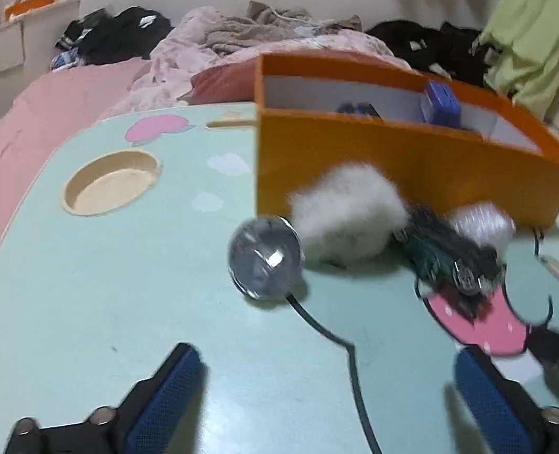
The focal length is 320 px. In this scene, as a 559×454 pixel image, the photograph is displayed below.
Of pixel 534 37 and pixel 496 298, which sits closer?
pixel 496 298

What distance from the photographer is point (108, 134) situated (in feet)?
0.856

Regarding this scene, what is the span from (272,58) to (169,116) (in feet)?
0.390

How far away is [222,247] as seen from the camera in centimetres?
16.6

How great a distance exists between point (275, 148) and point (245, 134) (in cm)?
12.4

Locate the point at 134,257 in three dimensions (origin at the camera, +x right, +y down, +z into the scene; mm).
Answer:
(-78, 14, 159)

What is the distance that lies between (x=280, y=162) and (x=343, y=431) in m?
0.119

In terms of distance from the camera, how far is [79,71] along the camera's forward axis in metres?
0.896

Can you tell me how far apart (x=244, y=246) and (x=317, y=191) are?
0.045m

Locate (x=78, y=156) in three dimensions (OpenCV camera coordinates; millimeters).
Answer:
(-175, -64, 233)

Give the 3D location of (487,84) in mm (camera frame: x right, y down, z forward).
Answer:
(728, -551, 913)

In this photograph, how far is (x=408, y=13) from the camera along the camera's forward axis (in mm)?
1021

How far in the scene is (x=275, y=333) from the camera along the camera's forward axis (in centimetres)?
13.2

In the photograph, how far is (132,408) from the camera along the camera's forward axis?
6.9 cm

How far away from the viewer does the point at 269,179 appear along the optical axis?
156 mm

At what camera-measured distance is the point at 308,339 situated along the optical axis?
0.426 ft

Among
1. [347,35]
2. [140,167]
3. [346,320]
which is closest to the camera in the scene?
[346,320]

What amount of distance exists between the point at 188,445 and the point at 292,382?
4.9cm

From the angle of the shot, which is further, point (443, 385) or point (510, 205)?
point (510, 205)

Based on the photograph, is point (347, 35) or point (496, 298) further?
point (347, 35)

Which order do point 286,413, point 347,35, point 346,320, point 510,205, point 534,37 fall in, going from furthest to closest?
point 347,35, point 534,37, point 510,205, point 346,320, point 286,413

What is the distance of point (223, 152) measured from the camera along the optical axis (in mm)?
236

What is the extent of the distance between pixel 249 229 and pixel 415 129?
90mm
